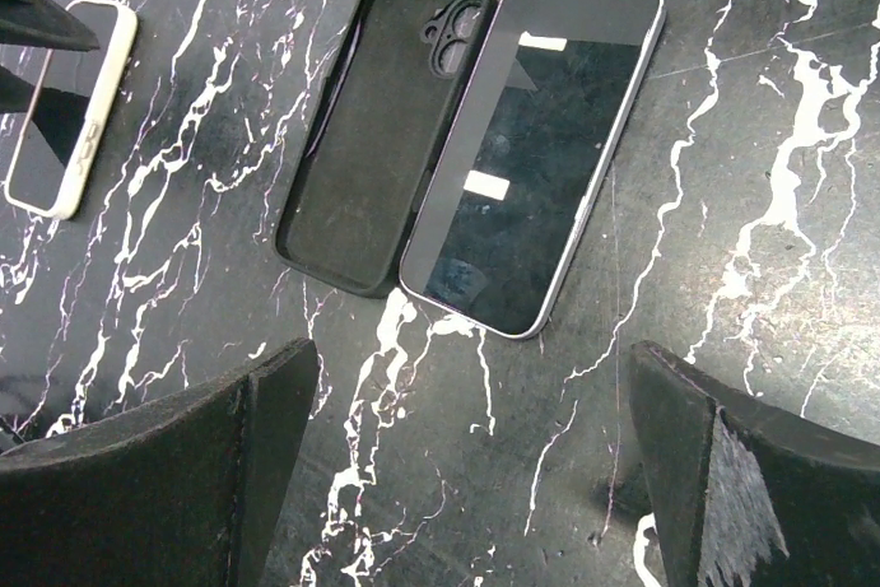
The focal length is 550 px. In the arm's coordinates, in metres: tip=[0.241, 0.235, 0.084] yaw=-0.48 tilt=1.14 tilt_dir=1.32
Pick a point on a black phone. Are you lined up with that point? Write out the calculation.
Black phone: at (577, 26)
Going straight down, the gripper lands at: (556, 367)
Error right in the image ≈ 0.017 m
Error up in the image ≈ 0.136 m
Image right, in the arm's axes = (cos(yaw), sin(yaw)) = (cos(-0.48), sin(-0.48)) = (0.887, -0.462)
Image up, in the arm's axes = (-sin(yaw), cos(yaw)) = (0.462, 0.887)
Move = error right × image right + error up × image up = 0.017 × (0.887, -0.462) + 0.136 × (0.462, 0.887) = (0.078, 0.113) m
Goal = tip + move = (0.241, 0.235) + (0.078, 0.113) = (0.319, 0.348) m
Length of the move = √(0.078² + 0.113²) = 0.137 m
Lined up (within 0.02 m)? 0.137 ≥ 0.02, so no
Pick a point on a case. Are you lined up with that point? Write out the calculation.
Case: at (394, 91)
Going straight down, the gripper lands at: (556, 367)
Error right in the image ≈ -0.072 m
Error up in the image ≈ 0.132 m
Image right, in the arm's axes = (cos(yaw), sin(yaw)) = (cos(-0.48), sin(-0.48)) = (0.887, -0.462)
Image up, in the arm's axes = (-sin(yaw), cos(yaw)) = (0.462, 0.887)
Move = error right × image right + error up × image up = -0.072 × (0.887, -0.462) + 0.132 × (0.462, 0.887) = (-0.003, 0.150) m
Goal = tip + move = (0.241, 0.235) + (-0.003, 0.150) = (0.238, 0.385) m
Length of the move = √((-0.003)² + 0.150²) = 0.150 m
Lined up (within 0.02 m)? 0.150 ≥ 0.02, so no
